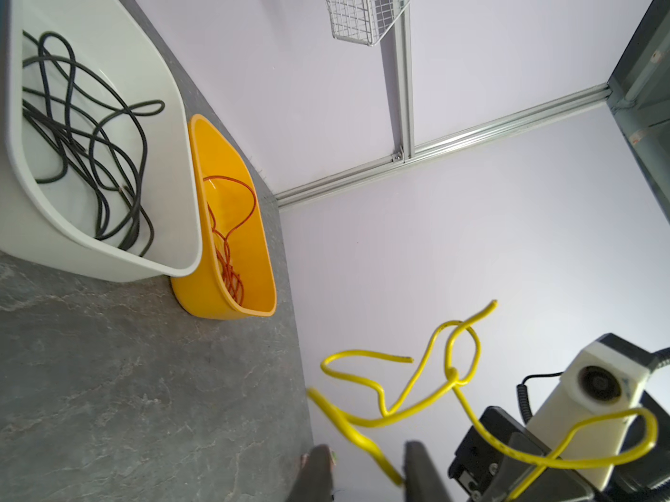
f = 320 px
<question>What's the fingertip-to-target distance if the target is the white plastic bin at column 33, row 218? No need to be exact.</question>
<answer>23 centimeters.</answer>
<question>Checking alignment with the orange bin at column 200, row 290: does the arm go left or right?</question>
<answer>Left.</answer>
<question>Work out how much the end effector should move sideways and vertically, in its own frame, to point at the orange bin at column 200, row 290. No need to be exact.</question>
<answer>Left by 17 centimeters and down by 8 centimeters.</answer>
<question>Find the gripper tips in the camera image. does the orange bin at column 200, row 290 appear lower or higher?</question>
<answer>Higher.</answer>
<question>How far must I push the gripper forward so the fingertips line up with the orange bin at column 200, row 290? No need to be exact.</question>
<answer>25 centimeters.</answer>
